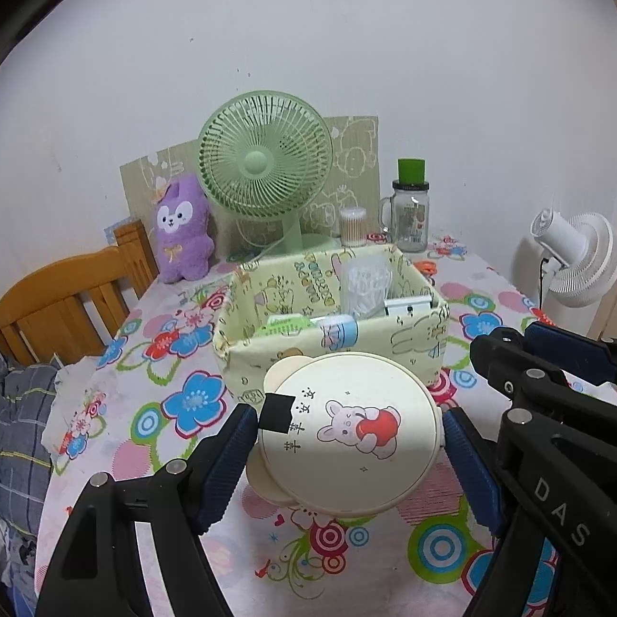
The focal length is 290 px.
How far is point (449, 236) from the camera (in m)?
0.64
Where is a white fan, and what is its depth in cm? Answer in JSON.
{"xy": [583, 252], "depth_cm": 56.4}
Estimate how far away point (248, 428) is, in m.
0.10
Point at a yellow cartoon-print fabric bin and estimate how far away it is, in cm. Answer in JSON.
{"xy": [300, 282], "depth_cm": 34.6}
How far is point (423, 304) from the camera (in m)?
0.24
